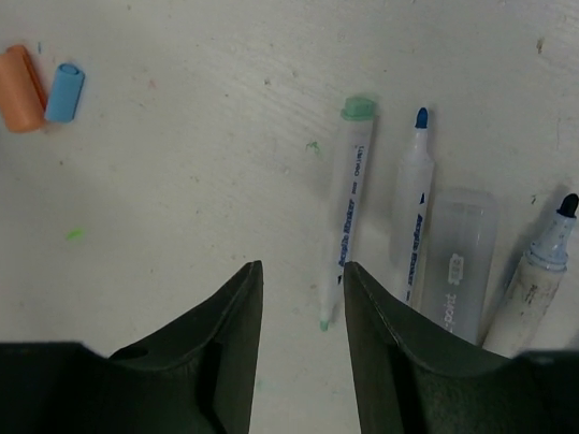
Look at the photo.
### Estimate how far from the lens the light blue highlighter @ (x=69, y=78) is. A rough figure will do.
Roughly 21 cm.

